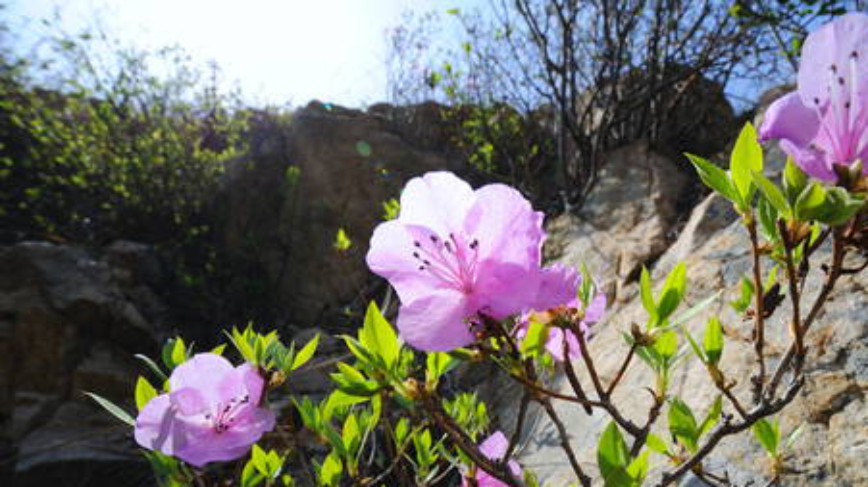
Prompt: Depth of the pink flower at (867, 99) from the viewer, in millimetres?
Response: 136 millimetres

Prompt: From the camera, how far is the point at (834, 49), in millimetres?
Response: 143 millimetres

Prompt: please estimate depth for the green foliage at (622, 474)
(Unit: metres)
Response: 0.156 metres

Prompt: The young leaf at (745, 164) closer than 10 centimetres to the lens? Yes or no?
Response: no

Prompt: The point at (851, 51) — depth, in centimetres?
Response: 14.2 centimetres

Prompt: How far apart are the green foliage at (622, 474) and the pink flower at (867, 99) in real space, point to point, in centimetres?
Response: 10.5 centimetres

